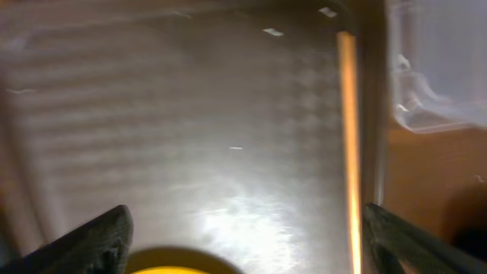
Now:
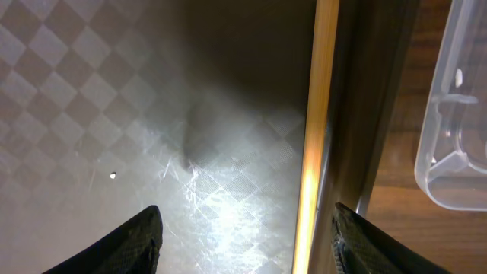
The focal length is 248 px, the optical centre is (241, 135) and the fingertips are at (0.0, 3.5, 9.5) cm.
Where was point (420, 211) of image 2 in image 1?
[409, 142]
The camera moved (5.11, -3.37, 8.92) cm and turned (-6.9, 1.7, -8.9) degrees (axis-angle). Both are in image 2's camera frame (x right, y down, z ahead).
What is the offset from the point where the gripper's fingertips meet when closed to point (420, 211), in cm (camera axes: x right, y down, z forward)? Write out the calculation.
Same point in image 1: (409, 142)
Lens distortion: small
With the camera's turn undone = (409, 142) rotated by (6.9, -1.7, 8.9) degrees = (397, 137)
Disparity in y = 137 - 211 = -74 px
Pixels from centre = 137 - 135 = 2 px
Depth = (focal length * move down - pixels from centre * move ahead) / disparity = (248 * (-3.37) - 2 * 8.92) / (-74) = (-835.76 - 17.84) / (-74) = -853.6 / (-74) = 11.5 cm
Right of the camera = (x - centre x) * depth / focal length = (420 - 241) * 11.5 / 248 = 8.3 cm
Down from the camera = (y - centre y) * depth / focal length = (211 - 135) * 11.5 / 248 = 3.5 cm
Offset = (right, down, depth) - fingertips = (8.3, 3.5, 11.5) - (0.0, 3.5, 9.5) = (8.3, 0.0, 2.0) cm
Is that point where the fingertips would close? no
